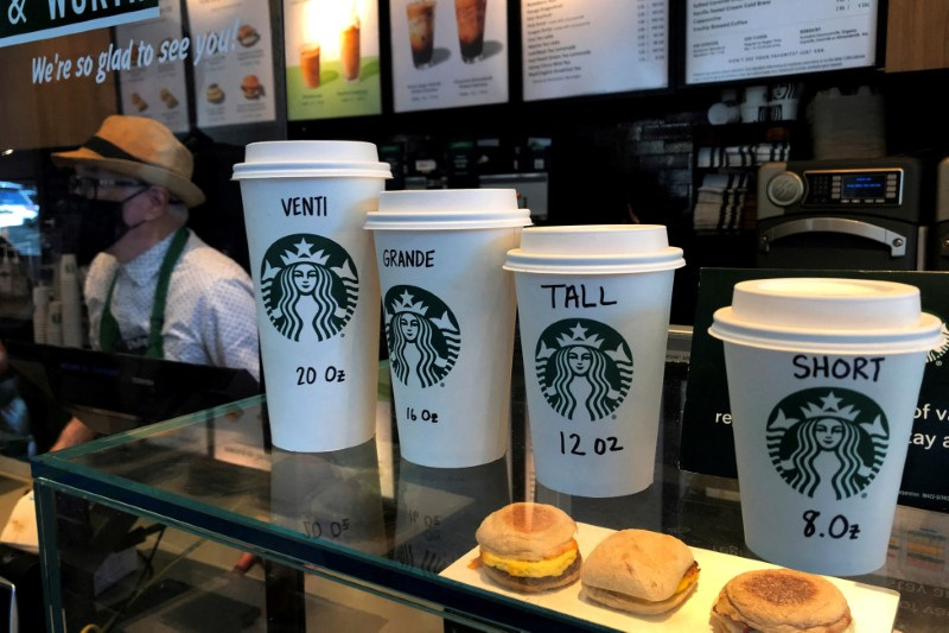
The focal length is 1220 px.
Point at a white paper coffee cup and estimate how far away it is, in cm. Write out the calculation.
Location: (314, 286)
Edges: (307, 141), (324, 450)
Size in the image = sqrt((324 - 307)^2 + (450 - 141)^2) = 309 px
Actual size: about 15.9 cm
Depth = focal length * actual size / size in the image = 1220 * 15.9 / 309 = 62.8 cm
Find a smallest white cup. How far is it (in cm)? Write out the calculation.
Location: (823, 413)
Edges: (816, 573), (828, 280)
Size in the image = sqrt((828 - 816)^2 + (573 - 280)^2) = 293 px
Actual size: about 11.3 cm
Depth = focal length * actual size / size in the image = 1220 * 11.3 / 293 = 47.1 cm
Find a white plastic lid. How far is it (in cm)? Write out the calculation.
Location: (827, 316)
Edges: (715, 311), (941, 323)
Size in the image = sqrt((941 - 715)^2 + (323 - 311)^2) = 226 px
Actual size: about 8.6 cm
Depth = focal length * actual size / size in the image = 1220 * 8.6 / 226 = 46.4 cm
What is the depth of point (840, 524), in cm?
47.8
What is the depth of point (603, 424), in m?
0.557
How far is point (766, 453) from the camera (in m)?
0.483
